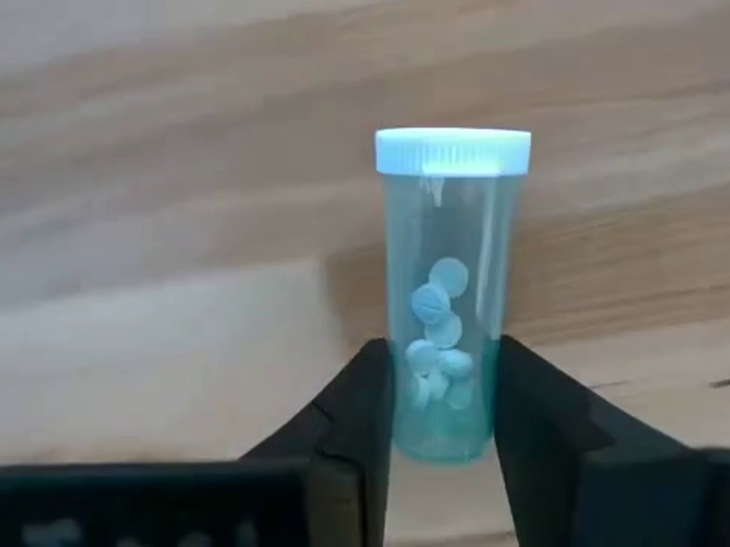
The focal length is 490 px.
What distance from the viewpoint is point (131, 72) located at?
0.11 m

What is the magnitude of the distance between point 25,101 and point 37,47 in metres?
0.01

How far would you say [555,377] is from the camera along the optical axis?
3.22 inches

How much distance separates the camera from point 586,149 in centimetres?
10.8

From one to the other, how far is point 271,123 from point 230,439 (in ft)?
0.28

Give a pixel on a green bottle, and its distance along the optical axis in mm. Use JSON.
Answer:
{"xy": [447, 289], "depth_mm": 92}

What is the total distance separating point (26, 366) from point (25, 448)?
0.087 ft

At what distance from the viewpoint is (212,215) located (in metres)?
0.12

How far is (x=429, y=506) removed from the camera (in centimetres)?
13.8

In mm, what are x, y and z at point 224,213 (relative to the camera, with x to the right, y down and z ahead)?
(-33, -14, 120)

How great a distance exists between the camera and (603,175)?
109 mm

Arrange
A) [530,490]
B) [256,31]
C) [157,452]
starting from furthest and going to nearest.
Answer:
[157,452] → [256,31] → [530,490]

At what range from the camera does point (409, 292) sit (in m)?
0.09

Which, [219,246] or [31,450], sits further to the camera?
[31,450]

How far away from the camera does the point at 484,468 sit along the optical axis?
133mm

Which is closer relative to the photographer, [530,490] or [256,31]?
[530,490]

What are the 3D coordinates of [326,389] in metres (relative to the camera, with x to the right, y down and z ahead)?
(-0.006, 0.019, 0.081)

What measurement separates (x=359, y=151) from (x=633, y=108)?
0.06 metres
